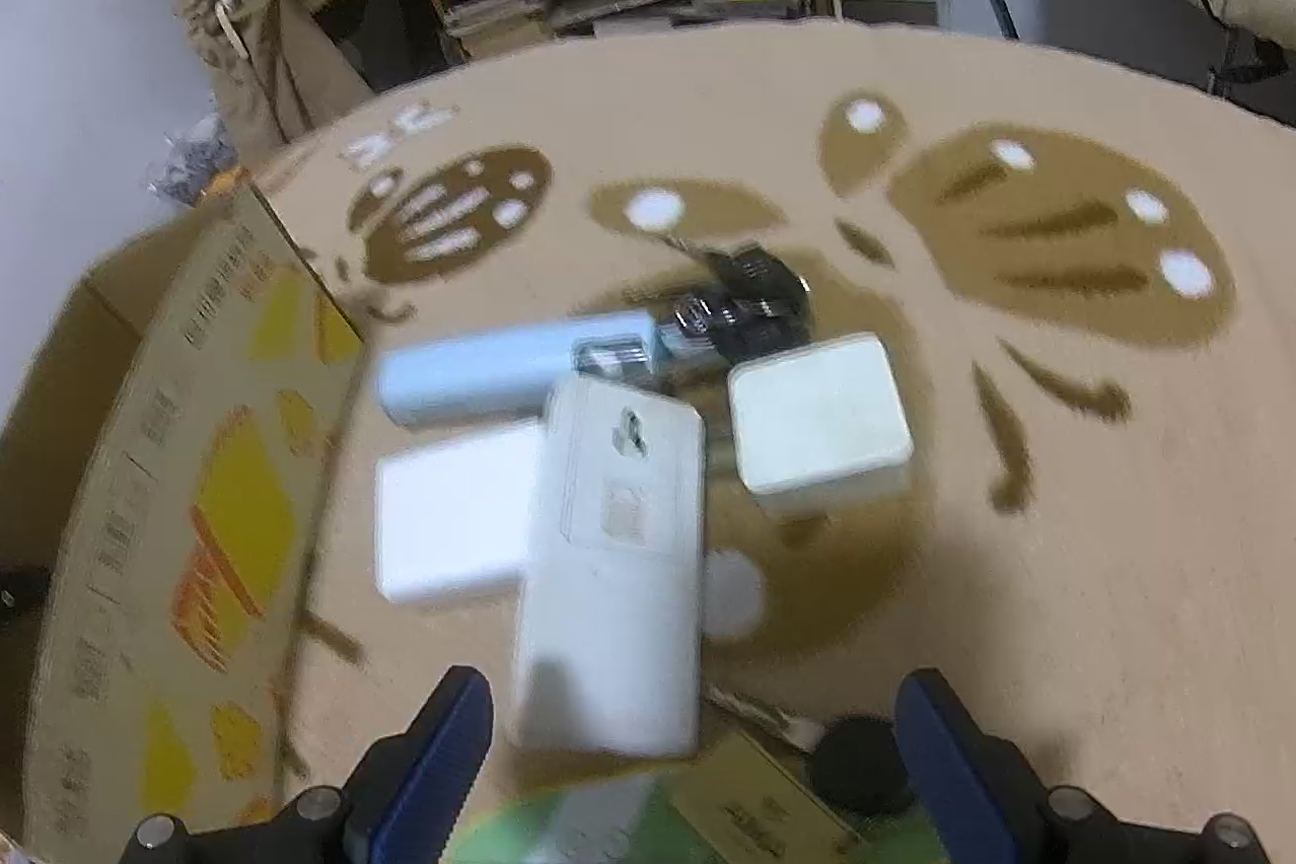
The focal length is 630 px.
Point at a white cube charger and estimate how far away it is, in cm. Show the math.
Position in the image: (822, 428)
Endpoints: (735, 449), (902, 407)
Apparent span = √((902 - 735)² + (449 - 407)²) = 172 px
Actual span ≈ 5.2 cm
Distance = focal length · actual span / apparent span = 630 · 5.2 / 172 = 19.0 cm
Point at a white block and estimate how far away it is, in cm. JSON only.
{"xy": [455, 501], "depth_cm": 19.0}
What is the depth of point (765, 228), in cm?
24.9
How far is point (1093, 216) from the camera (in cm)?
21.9
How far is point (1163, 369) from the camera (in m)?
0.182
